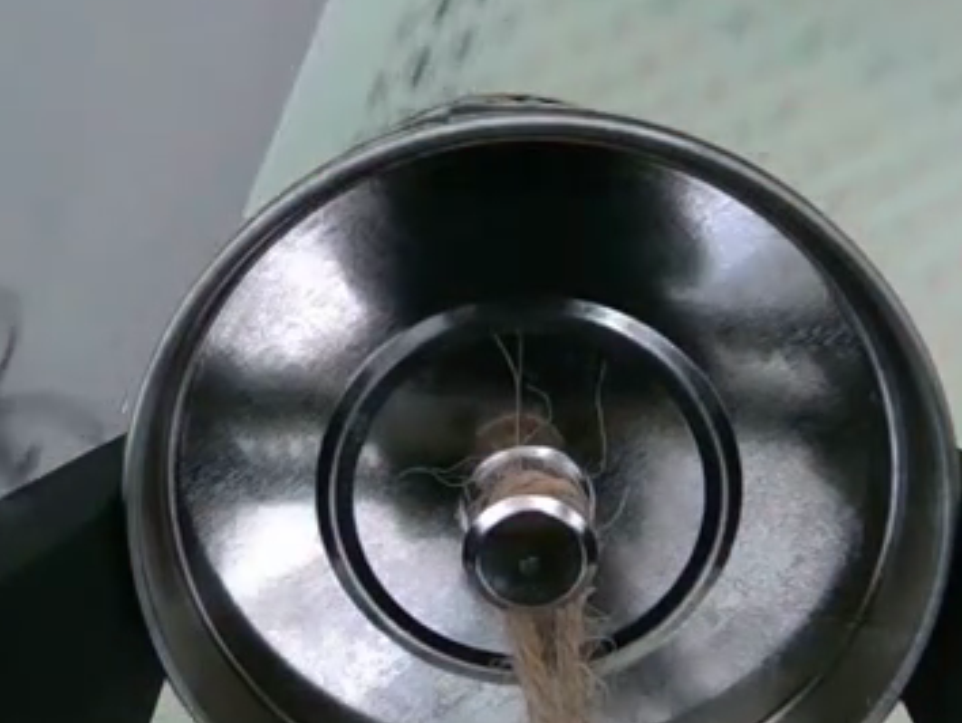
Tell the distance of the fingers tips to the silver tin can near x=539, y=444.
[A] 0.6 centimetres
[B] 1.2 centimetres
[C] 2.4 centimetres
[C]
